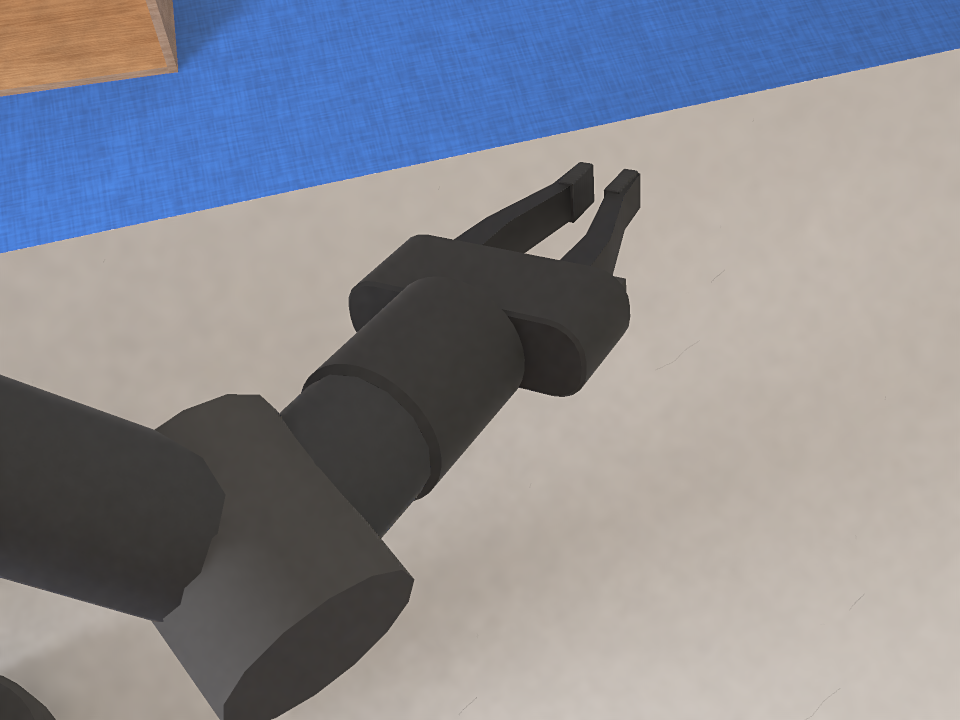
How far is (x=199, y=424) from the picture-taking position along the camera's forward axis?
40.3 centimetres

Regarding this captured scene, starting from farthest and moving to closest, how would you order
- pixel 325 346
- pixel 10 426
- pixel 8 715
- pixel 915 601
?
1. pixel 325 346
2. pixel 915 601
3. pixel 8 715
4. pixel 10 426

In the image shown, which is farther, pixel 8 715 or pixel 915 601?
pixel 915 601

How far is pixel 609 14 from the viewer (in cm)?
200.9

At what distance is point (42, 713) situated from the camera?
0.623 metres

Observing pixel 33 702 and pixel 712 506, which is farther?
pixel 712 506

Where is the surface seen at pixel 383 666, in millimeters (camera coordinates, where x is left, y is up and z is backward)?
(51, -163, -665)

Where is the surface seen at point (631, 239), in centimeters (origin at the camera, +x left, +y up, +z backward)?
(-9.7, 7.7, -79.8)

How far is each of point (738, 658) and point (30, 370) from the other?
1.460ft

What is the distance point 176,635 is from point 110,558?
36 mm

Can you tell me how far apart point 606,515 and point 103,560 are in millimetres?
382

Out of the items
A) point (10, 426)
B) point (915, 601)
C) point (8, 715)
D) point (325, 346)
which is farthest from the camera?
point (325, 346)

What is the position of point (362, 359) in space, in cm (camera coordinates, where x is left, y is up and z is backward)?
(4.3, 0.0, -45.7)

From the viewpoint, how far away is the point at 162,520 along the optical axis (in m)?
0.377

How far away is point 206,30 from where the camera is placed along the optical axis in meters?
1.998

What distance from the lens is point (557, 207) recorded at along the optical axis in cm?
60.9

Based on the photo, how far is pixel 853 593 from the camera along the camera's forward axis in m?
0.683

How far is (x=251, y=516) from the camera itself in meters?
0.387

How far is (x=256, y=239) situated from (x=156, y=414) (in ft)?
0.440

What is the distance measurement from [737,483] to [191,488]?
1.334ft

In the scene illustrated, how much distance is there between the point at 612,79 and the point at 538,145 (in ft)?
3.795

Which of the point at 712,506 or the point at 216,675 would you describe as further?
the point at 712,506

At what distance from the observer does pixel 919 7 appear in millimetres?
2011
